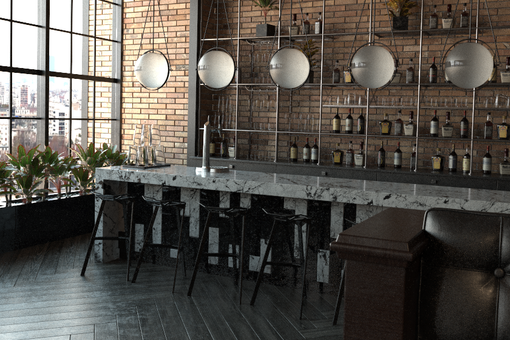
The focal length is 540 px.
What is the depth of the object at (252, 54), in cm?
667.4
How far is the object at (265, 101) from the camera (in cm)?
680.3
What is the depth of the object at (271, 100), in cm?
676.2
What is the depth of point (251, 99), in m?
6.654
